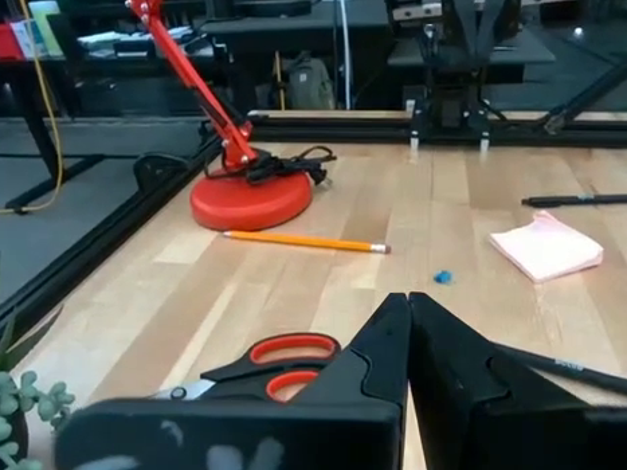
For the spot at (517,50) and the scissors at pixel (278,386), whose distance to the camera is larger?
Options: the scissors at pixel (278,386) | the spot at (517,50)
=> the spot at (517,50)
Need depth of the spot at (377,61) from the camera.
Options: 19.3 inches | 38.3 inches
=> 38.3 inches
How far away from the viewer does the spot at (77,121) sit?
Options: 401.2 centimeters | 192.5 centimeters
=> 401.2 centimeters
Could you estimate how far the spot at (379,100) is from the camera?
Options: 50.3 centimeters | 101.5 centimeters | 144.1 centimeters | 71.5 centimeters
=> 101.5 centimeters
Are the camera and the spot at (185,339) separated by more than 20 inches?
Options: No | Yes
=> No
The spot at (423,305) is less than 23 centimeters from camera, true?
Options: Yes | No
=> Yes
